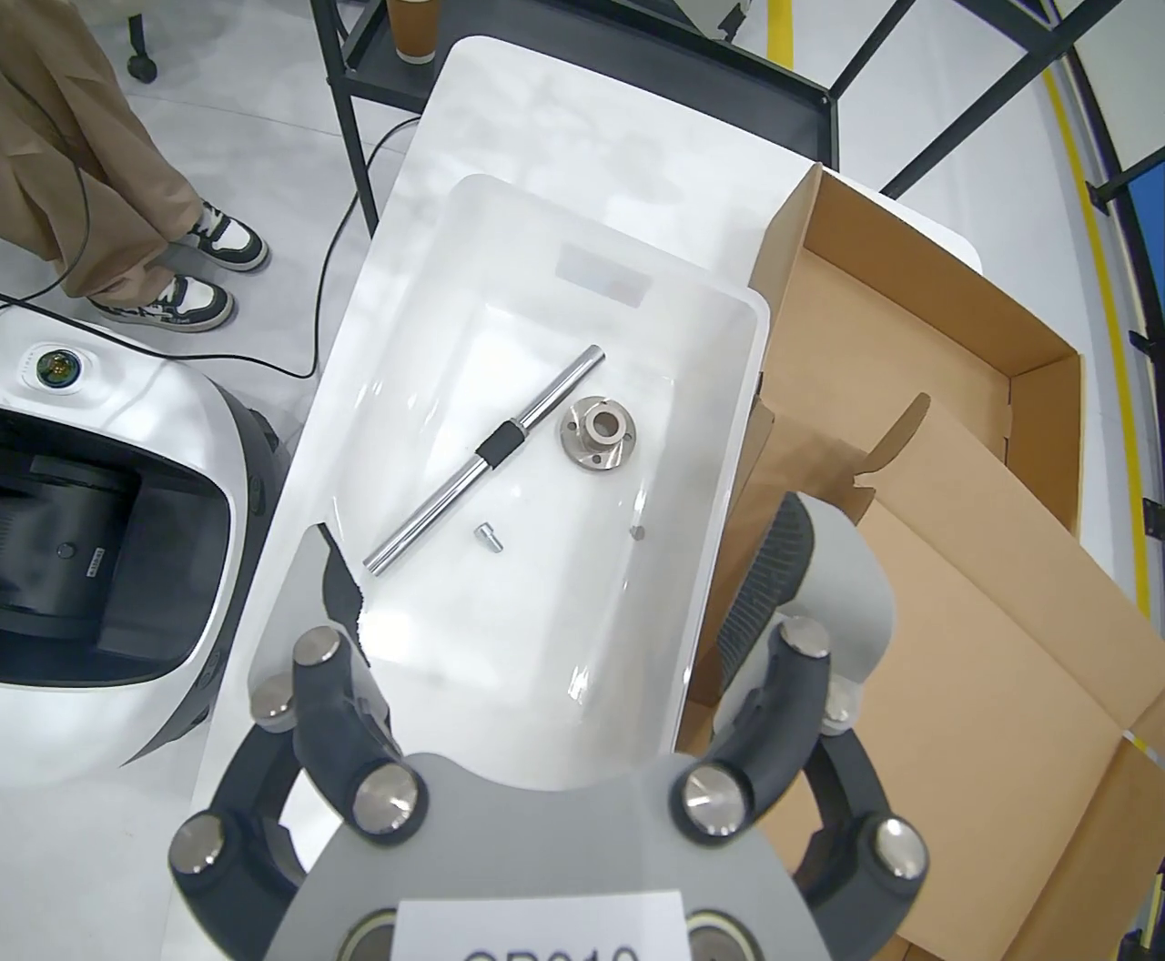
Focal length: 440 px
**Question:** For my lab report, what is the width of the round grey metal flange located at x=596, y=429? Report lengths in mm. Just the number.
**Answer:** 57

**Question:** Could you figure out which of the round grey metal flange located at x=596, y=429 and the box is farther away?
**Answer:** round grey metal flange

